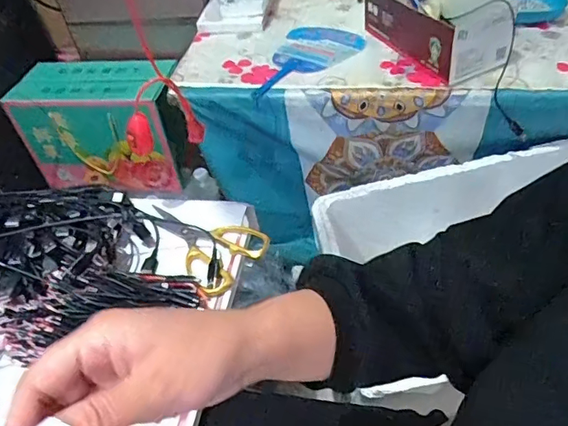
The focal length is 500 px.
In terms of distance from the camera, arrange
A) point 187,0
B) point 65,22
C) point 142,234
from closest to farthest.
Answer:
point 142,234 < point 187,0 < point 65,22

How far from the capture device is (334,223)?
0.877 metres

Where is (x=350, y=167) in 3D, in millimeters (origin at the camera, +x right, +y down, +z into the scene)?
(119, -82, 904)

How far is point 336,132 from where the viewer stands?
853mm

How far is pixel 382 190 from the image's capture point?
83.3cm

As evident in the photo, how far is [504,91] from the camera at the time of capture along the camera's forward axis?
0.764 metres

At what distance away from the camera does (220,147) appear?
0.915m

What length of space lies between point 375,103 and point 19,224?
52.6 cm

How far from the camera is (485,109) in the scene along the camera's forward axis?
2.522 ft

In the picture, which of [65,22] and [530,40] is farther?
[65,22]

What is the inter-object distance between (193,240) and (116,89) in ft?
1.722

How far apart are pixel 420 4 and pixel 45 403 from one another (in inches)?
32.80

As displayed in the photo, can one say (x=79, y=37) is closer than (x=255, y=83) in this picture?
No

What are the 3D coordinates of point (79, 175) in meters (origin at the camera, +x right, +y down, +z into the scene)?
(-0.442, -0.080, 1.106)

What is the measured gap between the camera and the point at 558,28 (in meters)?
0.873

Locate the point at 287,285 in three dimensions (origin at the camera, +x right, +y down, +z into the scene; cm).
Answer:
(0.7, 14.0, 96.6)

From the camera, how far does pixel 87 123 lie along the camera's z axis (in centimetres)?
101.8

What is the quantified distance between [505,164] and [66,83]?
856mm

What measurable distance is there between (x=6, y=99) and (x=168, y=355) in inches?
36.52

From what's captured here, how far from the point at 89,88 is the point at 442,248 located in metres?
0.850

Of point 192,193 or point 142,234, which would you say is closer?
point 142,234

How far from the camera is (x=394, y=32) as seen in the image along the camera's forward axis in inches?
33.09

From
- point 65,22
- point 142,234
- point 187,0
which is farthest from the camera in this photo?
point 65,22
